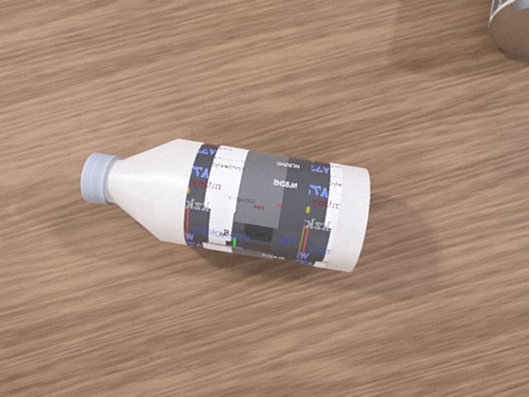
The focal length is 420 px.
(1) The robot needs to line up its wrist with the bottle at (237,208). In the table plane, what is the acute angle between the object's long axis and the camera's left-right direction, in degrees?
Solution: 9
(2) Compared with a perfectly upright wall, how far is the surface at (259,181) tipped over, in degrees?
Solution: 75
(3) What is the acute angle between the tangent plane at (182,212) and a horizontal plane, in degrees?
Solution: 29
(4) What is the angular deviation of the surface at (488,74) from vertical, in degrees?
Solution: 90
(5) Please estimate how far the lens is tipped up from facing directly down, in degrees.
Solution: 9
